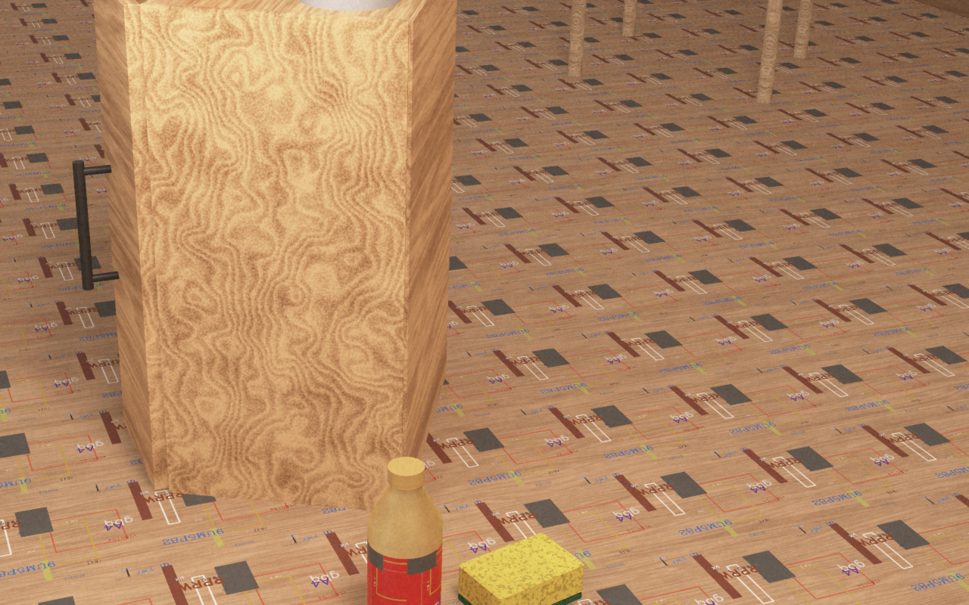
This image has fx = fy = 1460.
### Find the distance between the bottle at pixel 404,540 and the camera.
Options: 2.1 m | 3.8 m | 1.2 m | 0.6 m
1.2 m

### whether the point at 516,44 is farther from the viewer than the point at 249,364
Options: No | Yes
Yes

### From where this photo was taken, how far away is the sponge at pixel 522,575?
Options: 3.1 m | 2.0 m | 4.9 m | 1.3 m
1.3 m

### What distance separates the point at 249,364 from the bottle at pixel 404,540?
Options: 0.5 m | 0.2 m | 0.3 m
0.3 m

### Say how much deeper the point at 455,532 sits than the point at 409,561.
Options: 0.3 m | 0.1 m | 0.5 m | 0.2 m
0.2 m

